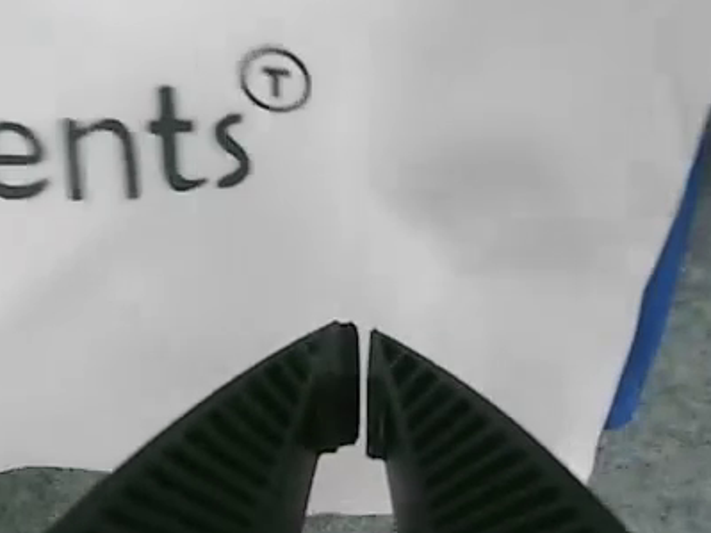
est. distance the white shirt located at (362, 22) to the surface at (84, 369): 0.087 m
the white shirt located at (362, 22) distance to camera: 0.116 m
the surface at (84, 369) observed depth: 0.158 m
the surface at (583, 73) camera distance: 0.111 m
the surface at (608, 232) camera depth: 0.122 m
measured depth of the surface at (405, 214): 0.132 m
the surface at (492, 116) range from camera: 0.119 m
